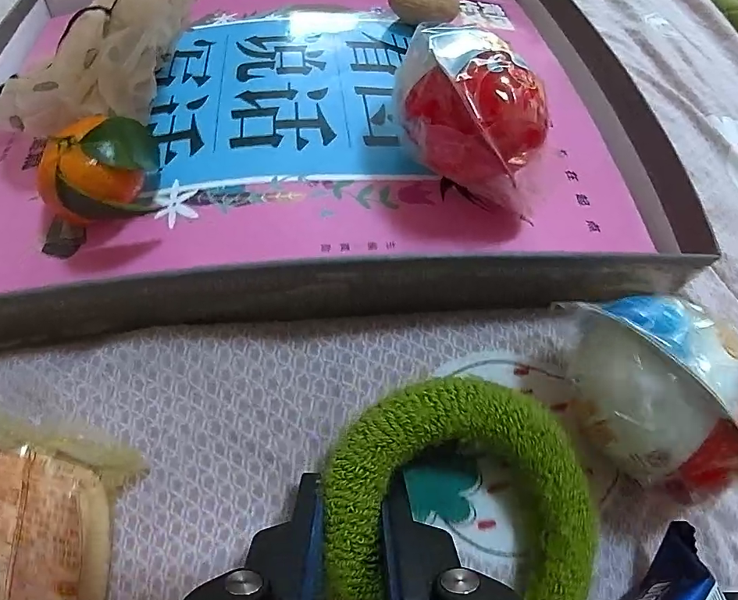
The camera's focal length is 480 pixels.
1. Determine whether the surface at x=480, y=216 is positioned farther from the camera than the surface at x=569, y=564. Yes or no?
yes
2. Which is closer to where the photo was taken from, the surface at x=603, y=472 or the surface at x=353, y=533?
the surface at x=353, y=533
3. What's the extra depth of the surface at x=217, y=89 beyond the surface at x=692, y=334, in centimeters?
8.7 cm
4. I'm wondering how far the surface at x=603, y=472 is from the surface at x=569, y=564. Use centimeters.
3.6 cm
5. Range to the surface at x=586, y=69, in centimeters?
21.1 cm
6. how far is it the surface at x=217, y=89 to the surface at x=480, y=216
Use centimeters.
12.0 cm
